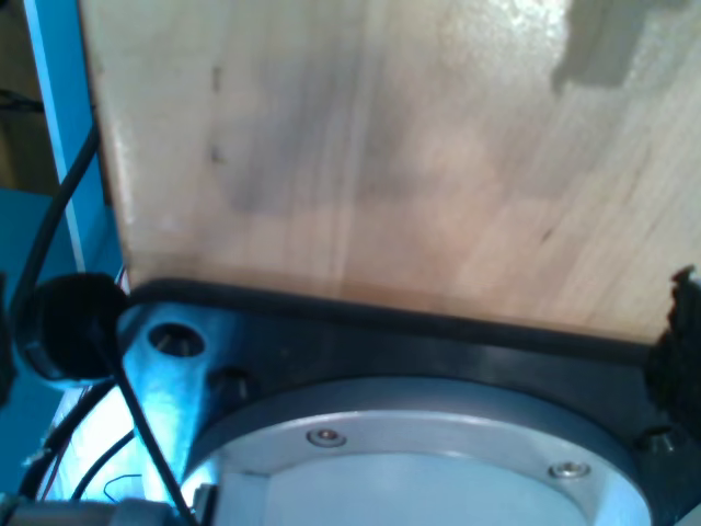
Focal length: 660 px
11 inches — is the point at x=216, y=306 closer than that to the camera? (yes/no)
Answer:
Yes
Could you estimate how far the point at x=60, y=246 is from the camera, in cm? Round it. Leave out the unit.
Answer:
115
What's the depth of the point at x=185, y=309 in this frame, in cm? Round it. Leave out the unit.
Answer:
13
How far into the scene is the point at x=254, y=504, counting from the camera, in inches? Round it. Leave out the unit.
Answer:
6
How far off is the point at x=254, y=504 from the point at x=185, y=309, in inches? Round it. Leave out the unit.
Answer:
2
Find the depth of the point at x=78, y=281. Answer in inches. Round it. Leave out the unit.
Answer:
6
